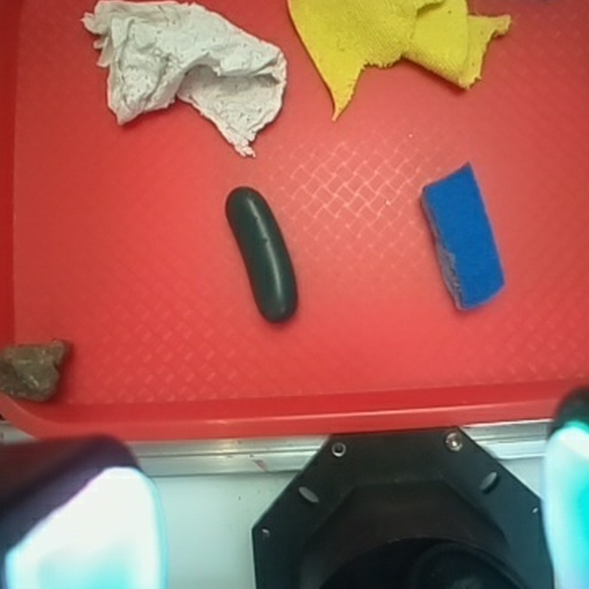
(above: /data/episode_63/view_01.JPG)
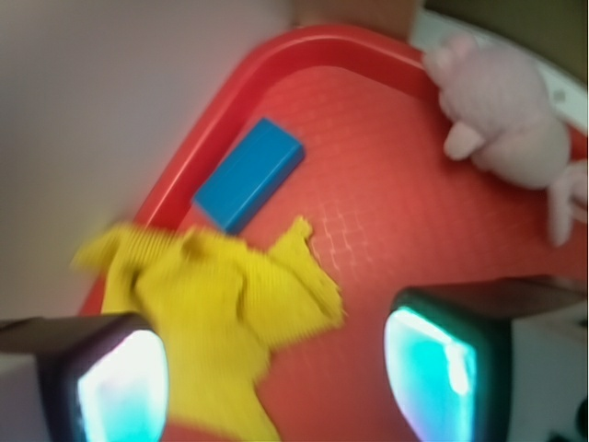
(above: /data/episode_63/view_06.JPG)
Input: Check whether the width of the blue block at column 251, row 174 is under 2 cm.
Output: no
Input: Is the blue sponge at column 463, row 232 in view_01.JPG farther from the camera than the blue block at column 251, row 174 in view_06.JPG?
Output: yes
